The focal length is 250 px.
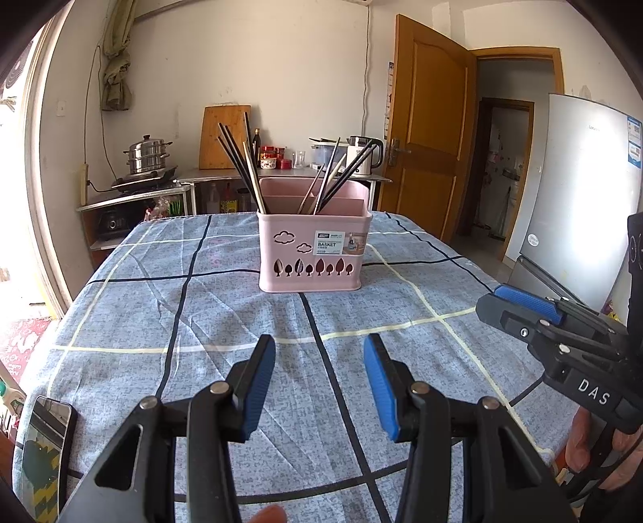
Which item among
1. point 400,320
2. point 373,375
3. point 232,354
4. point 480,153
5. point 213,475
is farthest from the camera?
point 480,153

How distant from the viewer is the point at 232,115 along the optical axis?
4.164 feet

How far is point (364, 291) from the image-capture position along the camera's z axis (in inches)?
13.87

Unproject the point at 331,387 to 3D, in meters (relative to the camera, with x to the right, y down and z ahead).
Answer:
(0.013, 0.102, 0.212)

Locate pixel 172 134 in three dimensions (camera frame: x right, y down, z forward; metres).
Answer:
(-0.967, -0.943, 1.234)

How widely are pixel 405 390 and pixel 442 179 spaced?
1898 millimetres

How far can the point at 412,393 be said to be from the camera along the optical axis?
74mm

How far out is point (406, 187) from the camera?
5.016 ft

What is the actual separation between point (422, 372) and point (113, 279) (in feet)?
1.547

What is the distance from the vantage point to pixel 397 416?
0.067 m

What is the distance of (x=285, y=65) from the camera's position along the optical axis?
1204mm

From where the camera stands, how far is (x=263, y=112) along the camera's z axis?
53.13 inches

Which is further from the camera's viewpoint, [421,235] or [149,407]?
[421,235]

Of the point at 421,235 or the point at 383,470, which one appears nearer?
the point at 383,470

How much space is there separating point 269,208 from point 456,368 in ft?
1.009

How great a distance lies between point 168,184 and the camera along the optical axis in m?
1.074

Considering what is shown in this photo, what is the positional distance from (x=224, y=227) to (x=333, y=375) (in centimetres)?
42.7
